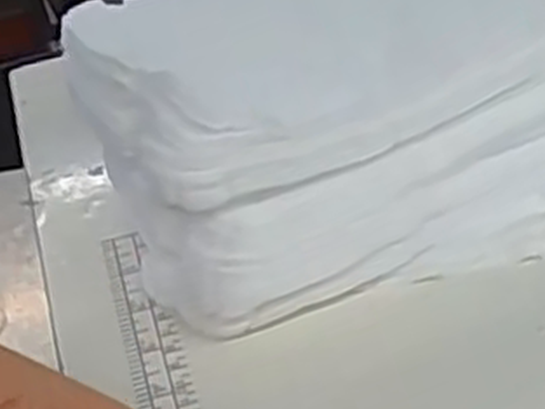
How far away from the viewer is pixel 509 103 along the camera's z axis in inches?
17.70

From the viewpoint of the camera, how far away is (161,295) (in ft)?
1.457

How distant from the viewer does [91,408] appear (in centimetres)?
30.6

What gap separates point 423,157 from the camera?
17.14 inches

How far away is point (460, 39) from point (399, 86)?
4.6cm

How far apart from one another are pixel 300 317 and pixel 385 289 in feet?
0.125

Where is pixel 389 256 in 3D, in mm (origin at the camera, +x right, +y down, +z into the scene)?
(48, 22, 432)

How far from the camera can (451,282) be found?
44.3 centimetres

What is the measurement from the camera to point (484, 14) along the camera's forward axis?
18.27 inches

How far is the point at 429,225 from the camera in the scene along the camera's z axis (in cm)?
43.6

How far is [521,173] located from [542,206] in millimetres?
17

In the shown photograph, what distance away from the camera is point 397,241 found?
43.1cm

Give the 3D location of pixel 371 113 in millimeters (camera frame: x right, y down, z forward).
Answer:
(40, -37, 424)

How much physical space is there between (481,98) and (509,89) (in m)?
0.015

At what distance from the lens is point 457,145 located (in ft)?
1.444

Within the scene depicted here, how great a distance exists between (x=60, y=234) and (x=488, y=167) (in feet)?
0.642

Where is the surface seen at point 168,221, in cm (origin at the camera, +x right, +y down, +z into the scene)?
(-4.1, 0.7, 42.6)
